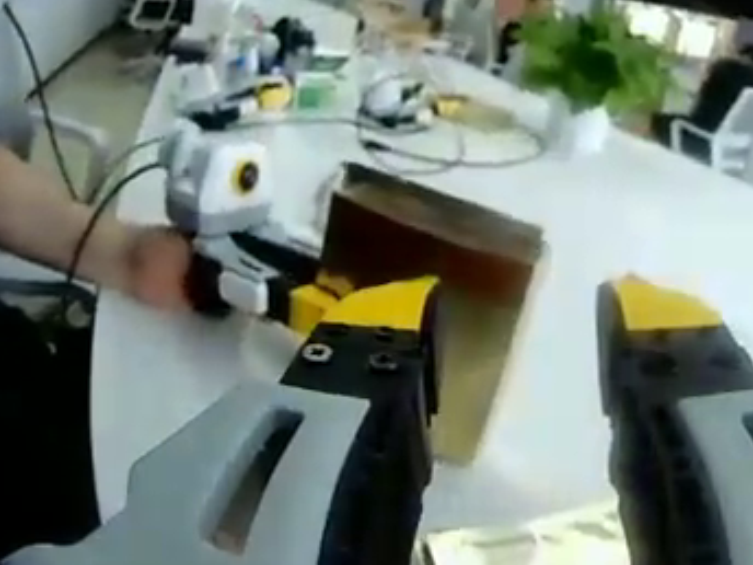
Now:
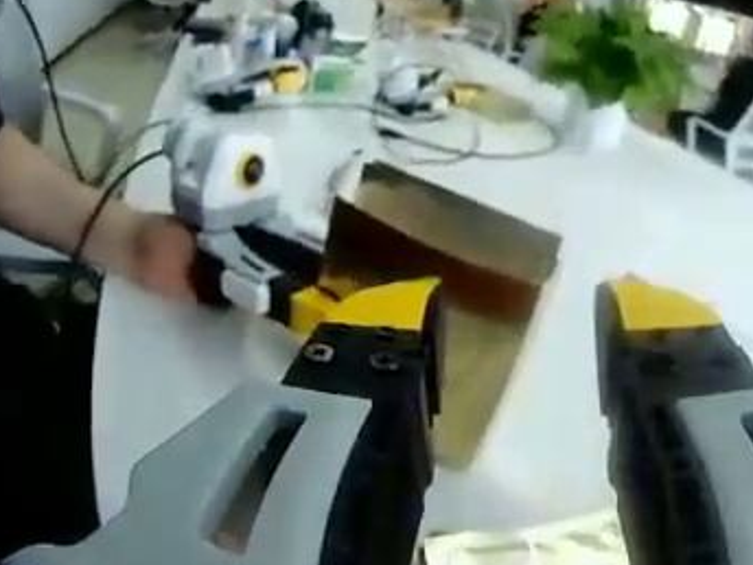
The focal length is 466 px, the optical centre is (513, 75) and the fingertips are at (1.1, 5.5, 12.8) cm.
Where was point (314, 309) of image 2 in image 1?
[313, 306]
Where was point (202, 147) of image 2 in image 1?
[197, 155]
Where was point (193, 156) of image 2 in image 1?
[190, 163]
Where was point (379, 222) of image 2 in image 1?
[380, 216]
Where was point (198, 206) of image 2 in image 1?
[194, 212]
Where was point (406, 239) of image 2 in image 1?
[407, 233]
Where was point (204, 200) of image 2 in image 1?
[201, 205]
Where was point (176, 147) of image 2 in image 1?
[172, 157]
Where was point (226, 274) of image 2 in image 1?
[224, 276]
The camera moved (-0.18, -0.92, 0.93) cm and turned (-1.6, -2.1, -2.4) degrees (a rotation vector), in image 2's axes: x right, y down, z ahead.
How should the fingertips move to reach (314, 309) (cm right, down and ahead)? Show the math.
Match in image 1: (313, 306)
Lens distortion: large, but it mostly cancels out here
Corrected for the turn = (313, 306) rotated by (1.6, 2.1, 2.4) degrees = (326, 279)
Parallax in y = 279 - 309 = -30 px
Pixels from centre = 279 - 75 = 204 px
Depth = (focal length × move down - pixels from centre × move ahead) / parallax = (466 × (-0.92) - 204 × 0.93) / (-30) = (-428.72 - 189.72) / (-30) = -618.44 / (-30) = 20.6 cm
Right of the camera ≈ -10.5 cm
Down from the camera ≈ 12.3 cm
Offset = (right, down, depth) - fingertips = (-10.5, 12.3, 20.6) - (1.1, 5.5, 12.8) = (-11.6, 6.8, 7.8) cm
Is that point where the fingertips would close? no
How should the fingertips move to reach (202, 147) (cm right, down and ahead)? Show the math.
Match in image 1: (197, 155)
Lens distortion: large, but it mostly cancels out here
Corrected for the turn = (197, 155) rotated by (1.6, 2.1, 2.4) degrees = (220, 127)
Parallax in y = 127 - 147 = -20 px
Pixels from centre = 127 - 75 = 52 px
Depth = (focal length × move down - pixels from centre × move ahead) / parallax = (466 × (-0.92) - 52 × 0.93) / (-20) = (-428.72 - 48.36) / (-20) = -477.08 / (-20) = 23.9 cm
Right of the camera ≈ -19.3 cm
Down from the camera ≈ 4.5 cm
Offset = (right, down, depth) - fingertips = (-19.3, 4.5, 23.9) - (1.1, 5.5, 12.8) = (-20.4, -1.0, 11.1) cm
Is that point where the fingertips would close? no
